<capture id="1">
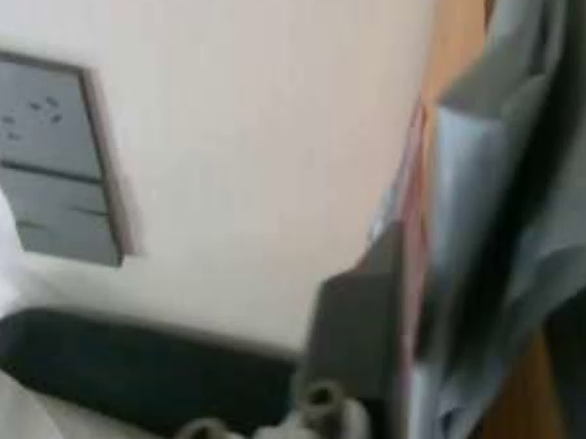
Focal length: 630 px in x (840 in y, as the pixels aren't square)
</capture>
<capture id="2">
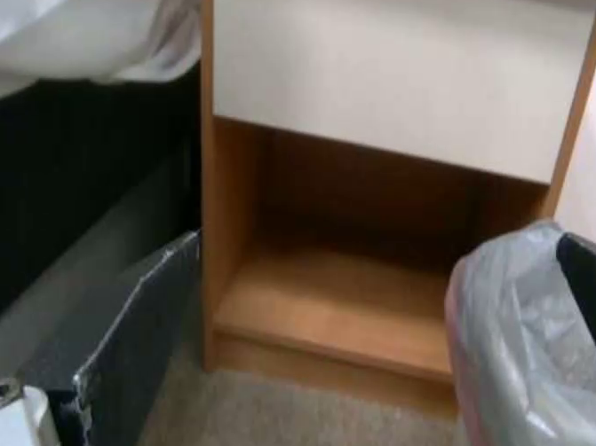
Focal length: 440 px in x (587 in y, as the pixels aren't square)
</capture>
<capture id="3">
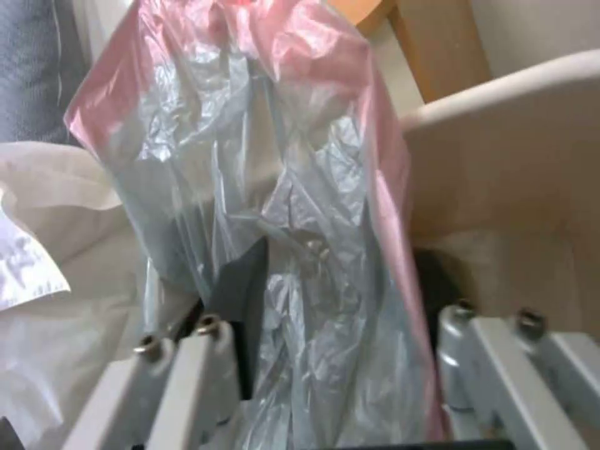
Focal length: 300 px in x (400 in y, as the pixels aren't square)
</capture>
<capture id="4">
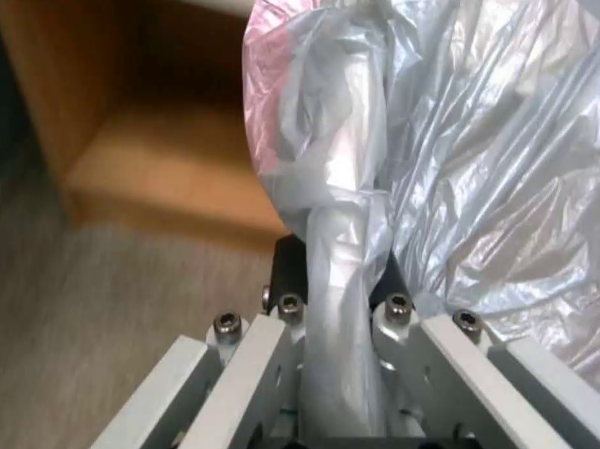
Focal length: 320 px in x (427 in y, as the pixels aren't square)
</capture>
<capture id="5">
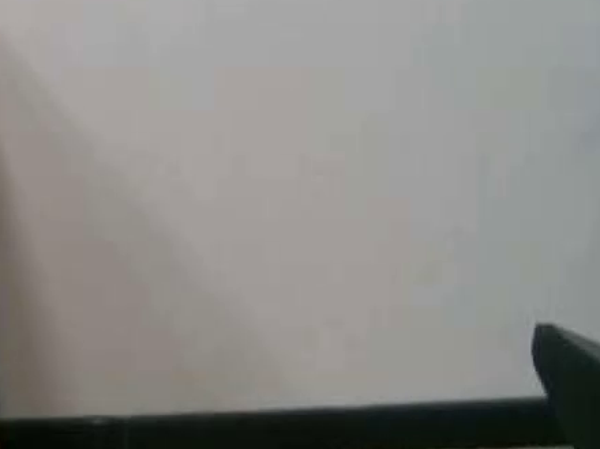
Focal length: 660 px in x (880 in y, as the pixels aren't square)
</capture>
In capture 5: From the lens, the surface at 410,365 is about 31.6in away.
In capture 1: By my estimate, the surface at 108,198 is 21.3in from the camera.
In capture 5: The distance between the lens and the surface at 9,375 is 29.3in.
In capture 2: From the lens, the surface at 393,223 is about 30.8in away.
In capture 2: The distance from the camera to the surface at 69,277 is 17.8in.
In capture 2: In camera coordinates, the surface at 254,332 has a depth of 22.1in.
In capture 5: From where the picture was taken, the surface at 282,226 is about 29.5in away.
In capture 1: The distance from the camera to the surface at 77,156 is 20.3in.
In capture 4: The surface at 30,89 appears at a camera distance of 13.0in.
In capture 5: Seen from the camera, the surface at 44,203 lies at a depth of 28.0in.
